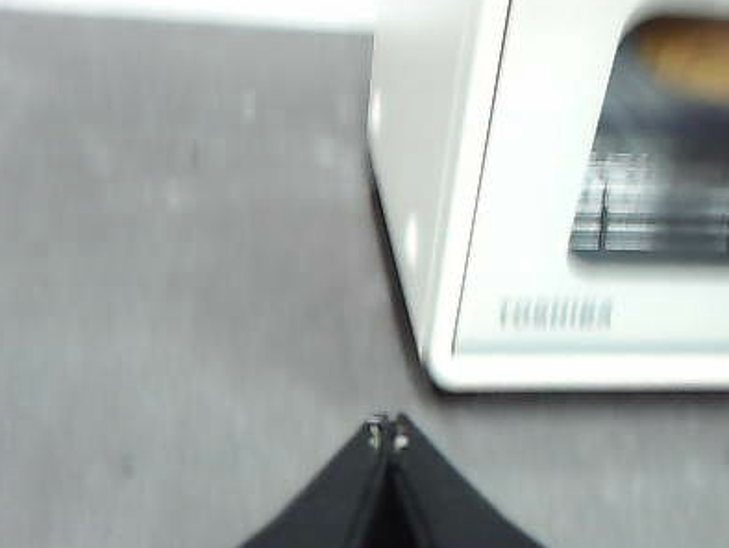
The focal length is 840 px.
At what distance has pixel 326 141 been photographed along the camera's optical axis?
0.527 meters

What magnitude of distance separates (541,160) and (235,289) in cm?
17.4

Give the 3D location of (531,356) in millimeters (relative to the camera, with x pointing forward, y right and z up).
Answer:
(293, 59, -29)

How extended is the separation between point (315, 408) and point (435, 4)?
15.2cm

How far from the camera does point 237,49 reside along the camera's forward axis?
2.163 feet

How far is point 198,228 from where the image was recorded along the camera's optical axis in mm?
423

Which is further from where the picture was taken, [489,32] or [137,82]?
[137,82]

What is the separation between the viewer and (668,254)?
27.7 centimetres

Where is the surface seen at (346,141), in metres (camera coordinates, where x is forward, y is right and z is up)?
(0.530, -0.011, 0.084)

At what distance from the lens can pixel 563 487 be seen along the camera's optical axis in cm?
29.2

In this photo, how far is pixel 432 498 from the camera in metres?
0.100

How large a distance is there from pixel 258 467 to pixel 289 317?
89 mm

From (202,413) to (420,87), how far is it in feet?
0.472

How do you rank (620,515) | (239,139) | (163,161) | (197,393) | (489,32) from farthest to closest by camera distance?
(239,139) → (163,161) → (197,393) → (620,515) → (489,32)

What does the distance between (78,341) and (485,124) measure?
0.628 feet

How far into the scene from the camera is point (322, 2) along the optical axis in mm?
724

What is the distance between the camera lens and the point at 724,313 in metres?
0.290

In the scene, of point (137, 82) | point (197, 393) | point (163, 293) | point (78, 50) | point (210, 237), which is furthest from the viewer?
point (78, 50)

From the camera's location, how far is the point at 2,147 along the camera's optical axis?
485 mm

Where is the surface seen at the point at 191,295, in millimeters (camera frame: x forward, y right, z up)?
(373, -76, -9)

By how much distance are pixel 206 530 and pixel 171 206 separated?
217 millimetres

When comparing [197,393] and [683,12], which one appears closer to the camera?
[683,12]

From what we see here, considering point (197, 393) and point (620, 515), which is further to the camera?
point (197, 393)
